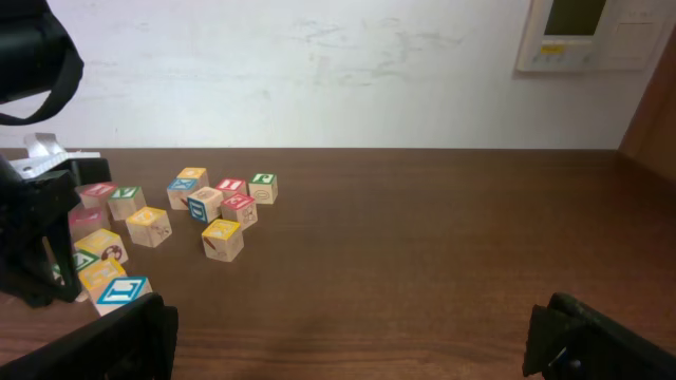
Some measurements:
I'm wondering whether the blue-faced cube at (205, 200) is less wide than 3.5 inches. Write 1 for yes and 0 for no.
1
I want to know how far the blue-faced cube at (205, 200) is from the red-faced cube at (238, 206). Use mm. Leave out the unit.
44
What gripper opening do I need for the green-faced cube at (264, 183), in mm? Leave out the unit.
35
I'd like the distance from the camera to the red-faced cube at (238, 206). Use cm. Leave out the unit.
39.5
